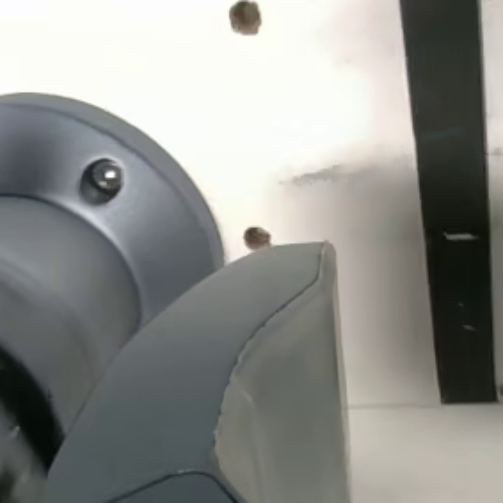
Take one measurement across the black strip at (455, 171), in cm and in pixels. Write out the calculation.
Physical size ≈ 2.0 cm
Endpoints: (418, 173), (487, 170)
Size in pixels = sqrt((487 - 418)^2 + (173 - 170)^2) = 69 px
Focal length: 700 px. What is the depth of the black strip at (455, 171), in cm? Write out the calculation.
Depth = focal length * physical size / size in pixels = 700 * 2.0 / 69 = 20.3 cm
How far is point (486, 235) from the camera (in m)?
0.210
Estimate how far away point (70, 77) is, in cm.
19.7
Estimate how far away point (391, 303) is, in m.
0.228
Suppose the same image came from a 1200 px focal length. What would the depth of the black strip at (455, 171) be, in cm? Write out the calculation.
Depth = focal length * physical size / size in pixels = 1200 * 2.0 / 69 = 34.8 cm
